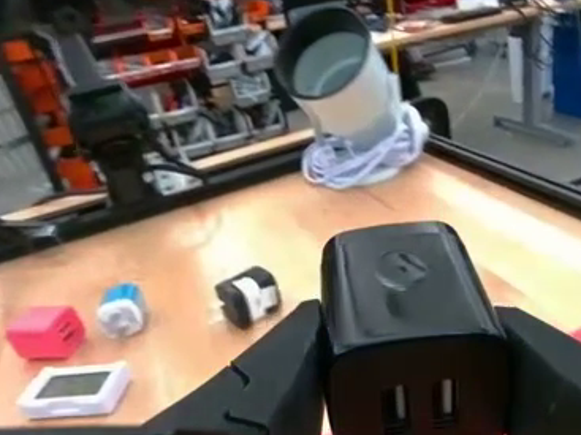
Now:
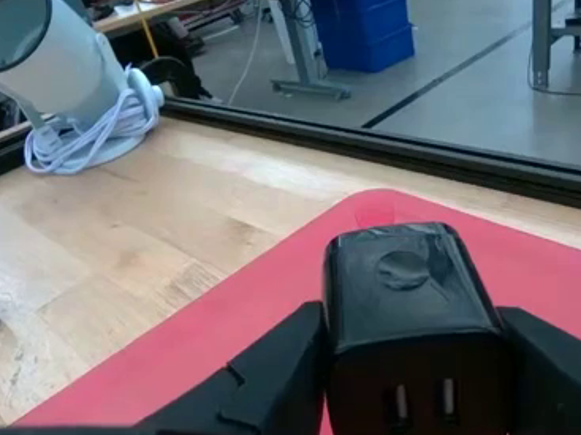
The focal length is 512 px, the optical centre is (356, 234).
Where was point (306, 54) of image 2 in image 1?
[535, 95]
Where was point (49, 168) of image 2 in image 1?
[321, 180]
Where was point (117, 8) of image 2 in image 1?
[373, 33]
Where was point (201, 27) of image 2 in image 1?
[435, 55]
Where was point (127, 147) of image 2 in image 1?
[389, 175]
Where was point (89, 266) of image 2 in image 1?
hidden
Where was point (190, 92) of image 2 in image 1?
[442, 129]
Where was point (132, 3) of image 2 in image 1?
[386, 30]
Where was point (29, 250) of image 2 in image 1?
[304, 253]
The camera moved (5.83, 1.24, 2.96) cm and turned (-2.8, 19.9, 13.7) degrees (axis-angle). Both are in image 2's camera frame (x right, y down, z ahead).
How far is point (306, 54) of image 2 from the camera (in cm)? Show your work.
In image 1: (535, 95)
Lens distortion: small
With the camera's turn undone = (535, 95) rotated by (2.8, -19.9, -13.7) degrees = (314, 58)
Parallax in x = 314 - 306 = 8 px, too small to triangulate
Depth ≈ 310.5 cm
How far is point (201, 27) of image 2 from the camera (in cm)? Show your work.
In image 1: (435, 55)
Lens distortion: small
With the camera's turn undone = (435, 55) rotated by (2.8, -19.9, -13.7) degrees = (207, 30)
Parallax in x = 207 - 201 = 6 px, too small to triangulate
Depth ≈ 401.4 cm
